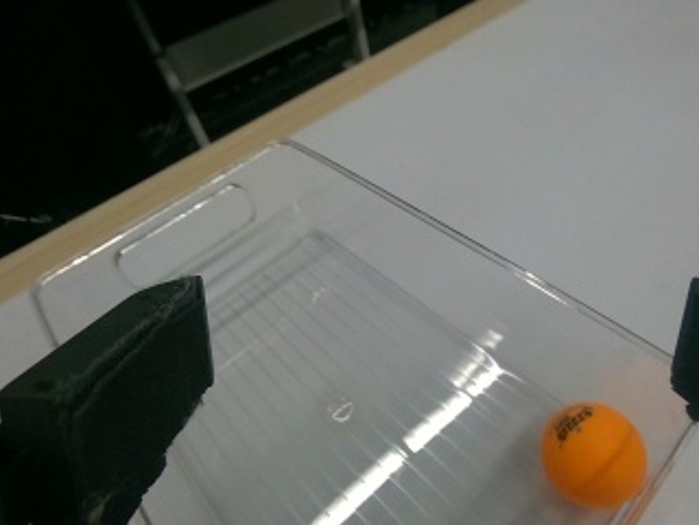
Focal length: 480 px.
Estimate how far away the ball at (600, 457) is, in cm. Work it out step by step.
Actual span: about 3.9 cm
Edge pixels: (540, 457), (647, 457)
Span in the image = 647 - 540 = 107 px
Depth = focal length * actual span / span in the image = 480 * 3.9 / 107 = 17.5 cm
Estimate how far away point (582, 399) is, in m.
0.238
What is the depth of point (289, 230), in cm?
35.7
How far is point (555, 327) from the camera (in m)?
0.269
